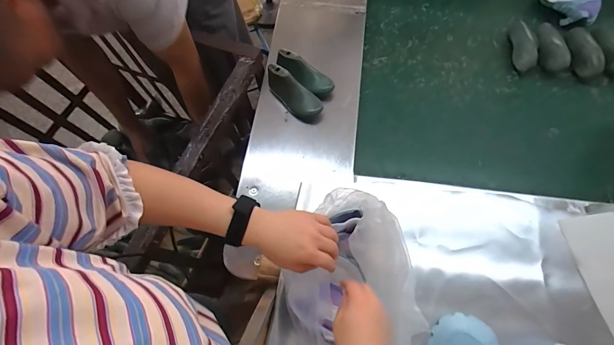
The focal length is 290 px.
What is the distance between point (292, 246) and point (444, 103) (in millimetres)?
565

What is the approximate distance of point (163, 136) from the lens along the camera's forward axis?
4.017 ft

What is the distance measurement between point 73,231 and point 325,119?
536 mm

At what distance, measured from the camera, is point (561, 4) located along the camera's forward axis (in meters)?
0.775

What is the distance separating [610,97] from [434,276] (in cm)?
66.2

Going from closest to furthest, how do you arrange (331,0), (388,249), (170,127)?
1. (388,249)
2. (331,0)
3. (170,127)

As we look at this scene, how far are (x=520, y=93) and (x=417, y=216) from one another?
444 millimetres

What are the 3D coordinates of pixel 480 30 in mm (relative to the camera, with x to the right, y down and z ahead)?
(482, -394, 811)

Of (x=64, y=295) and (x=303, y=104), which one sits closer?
(x=64, y=295)

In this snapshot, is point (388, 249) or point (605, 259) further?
point (605, 259)

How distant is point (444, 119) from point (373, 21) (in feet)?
1.137

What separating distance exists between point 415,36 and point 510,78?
26.6 cm

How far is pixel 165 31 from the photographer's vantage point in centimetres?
56.2

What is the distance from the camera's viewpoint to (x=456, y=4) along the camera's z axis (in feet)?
2.795

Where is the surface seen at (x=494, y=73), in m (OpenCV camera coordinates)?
(0.484, -0.255, 0.754)

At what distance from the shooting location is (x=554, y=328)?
1.682ft

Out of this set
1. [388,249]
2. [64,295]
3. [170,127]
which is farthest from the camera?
[170,127]

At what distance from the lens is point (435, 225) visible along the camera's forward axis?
59.5 cm

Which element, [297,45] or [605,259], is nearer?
[605,259]

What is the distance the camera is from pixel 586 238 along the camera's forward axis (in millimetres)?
569

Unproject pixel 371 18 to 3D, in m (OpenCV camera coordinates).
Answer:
(0.181, -0.431, 0.818)

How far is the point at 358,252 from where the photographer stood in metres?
0.451

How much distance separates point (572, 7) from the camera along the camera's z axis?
0.761 meters
